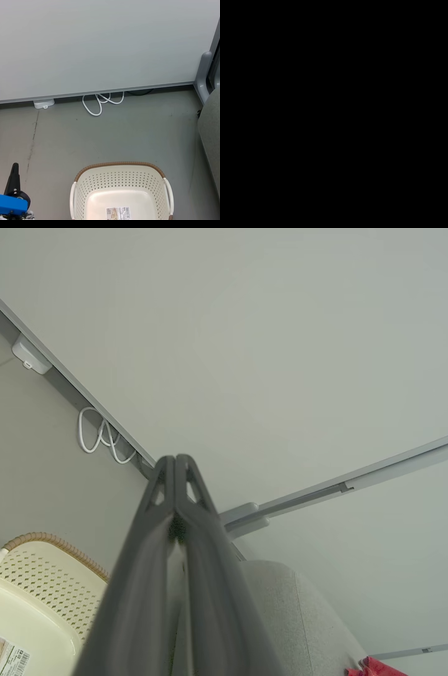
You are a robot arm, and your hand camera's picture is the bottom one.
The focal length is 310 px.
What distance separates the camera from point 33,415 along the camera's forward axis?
0.635 meters

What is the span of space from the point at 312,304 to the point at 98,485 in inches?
24.56

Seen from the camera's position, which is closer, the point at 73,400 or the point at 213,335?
the point at 213,335

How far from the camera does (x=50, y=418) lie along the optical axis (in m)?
0.674

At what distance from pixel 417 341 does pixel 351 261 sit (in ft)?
0.725

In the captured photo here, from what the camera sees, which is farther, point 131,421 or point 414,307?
point 131,421

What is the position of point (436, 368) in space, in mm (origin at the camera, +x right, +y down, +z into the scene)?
(451, -179, 689)

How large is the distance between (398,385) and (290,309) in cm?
30.4

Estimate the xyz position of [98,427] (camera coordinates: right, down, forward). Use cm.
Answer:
(-35.0, -6.7, 81.0)

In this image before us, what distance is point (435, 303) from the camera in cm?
60.6

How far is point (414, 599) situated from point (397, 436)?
78.8cm

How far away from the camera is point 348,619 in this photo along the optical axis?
4.428 feet

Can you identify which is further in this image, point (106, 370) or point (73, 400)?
point (73, 400)

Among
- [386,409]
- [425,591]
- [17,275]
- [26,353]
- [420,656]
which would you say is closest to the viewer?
[17,275]

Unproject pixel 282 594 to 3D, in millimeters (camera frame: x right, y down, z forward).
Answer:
(118, 289, 641)

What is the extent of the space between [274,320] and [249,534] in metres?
0.705

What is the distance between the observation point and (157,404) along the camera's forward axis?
74.4 cm

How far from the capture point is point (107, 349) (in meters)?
0.652

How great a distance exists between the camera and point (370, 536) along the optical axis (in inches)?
40.51

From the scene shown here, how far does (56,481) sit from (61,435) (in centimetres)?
12.7

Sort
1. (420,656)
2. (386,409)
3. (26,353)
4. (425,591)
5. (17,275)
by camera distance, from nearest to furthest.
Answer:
1. (17,275)
2. (26,353)
3. (386,409)
4. (425,591)
5. (420,656)

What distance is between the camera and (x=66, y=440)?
2.274 ft

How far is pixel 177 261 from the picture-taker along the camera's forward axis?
55.1cm
